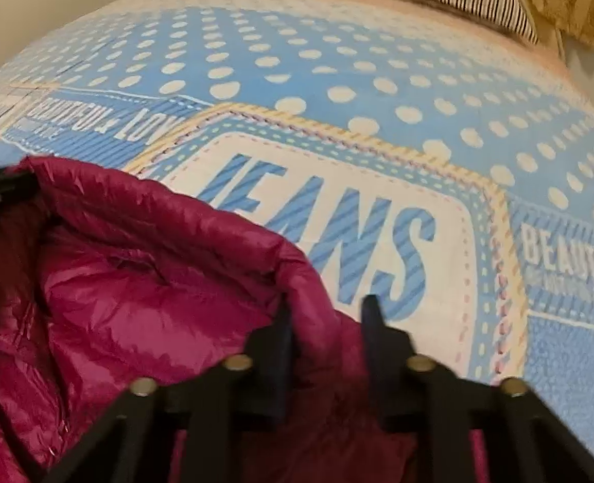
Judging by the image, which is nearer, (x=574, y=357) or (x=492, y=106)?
(x=574, y=357)

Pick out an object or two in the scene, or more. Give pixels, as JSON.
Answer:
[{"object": "bed cover", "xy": [592, 361]}]

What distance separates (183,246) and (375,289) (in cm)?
10.3

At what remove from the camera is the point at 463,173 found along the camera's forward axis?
23.4cm

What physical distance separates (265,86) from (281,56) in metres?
0.084

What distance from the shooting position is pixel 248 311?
14.1cm

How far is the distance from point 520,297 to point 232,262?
179 mm

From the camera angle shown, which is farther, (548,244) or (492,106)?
(492,106)

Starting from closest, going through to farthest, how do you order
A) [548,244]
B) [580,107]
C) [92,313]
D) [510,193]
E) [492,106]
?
[92,313]
[548,244]
[510,193]
[492,106]
[580,107]

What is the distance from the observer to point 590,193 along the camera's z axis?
23.3cm

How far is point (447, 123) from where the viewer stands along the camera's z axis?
0.274 m

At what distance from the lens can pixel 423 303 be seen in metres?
0.165

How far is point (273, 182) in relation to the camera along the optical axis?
0.214 meters

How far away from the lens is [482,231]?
7.77 inches

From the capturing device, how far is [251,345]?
0.087 meters

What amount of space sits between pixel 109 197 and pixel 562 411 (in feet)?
0.919

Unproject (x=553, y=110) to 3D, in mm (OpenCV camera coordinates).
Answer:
(407, -206, 344)

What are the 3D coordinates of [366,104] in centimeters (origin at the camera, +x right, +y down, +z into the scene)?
(6.7, -13.4, 28.1)
